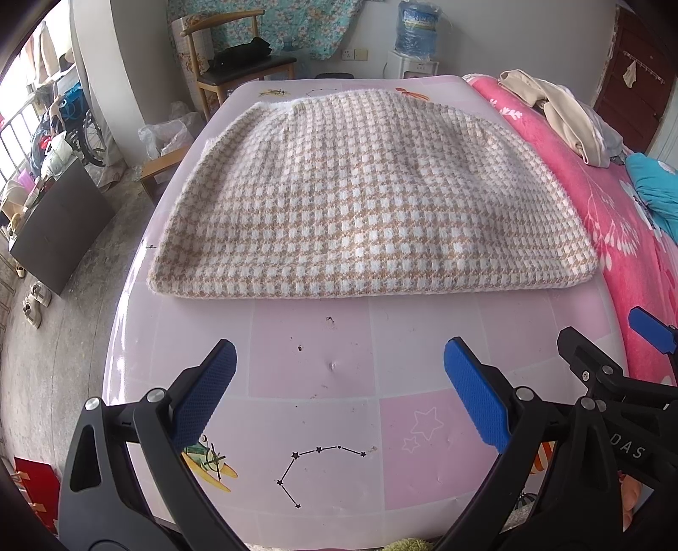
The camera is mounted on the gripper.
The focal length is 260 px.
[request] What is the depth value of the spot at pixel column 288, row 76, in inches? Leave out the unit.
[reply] 37.9
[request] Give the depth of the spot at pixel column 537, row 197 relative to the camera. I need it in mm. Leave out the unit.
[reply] 240
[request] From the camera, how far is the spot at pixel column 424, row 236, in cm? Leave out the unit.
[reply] 20.3
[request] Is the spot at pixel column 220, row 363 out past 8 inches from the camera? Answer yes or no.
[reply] no
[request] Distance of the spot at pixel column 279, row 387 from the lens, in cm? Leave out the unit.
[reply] 18.0
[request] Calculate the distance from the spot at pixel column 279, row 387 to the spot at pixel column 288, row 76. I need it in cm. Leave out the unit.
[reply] 128.6
